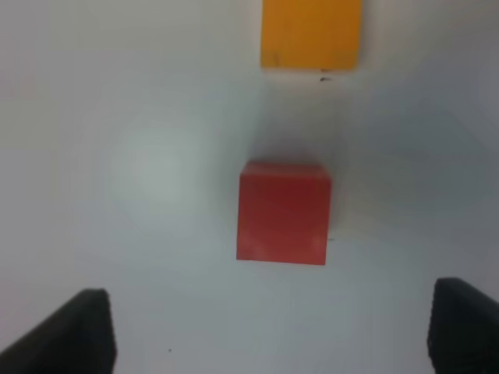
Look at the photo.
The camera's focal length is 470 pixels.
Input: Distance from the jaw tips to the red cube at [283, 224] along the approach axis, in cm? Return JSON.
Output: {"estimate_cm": 7.7}
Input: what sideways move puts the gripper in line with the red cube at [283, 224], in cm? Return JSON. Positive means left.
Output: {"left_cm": -1.3}
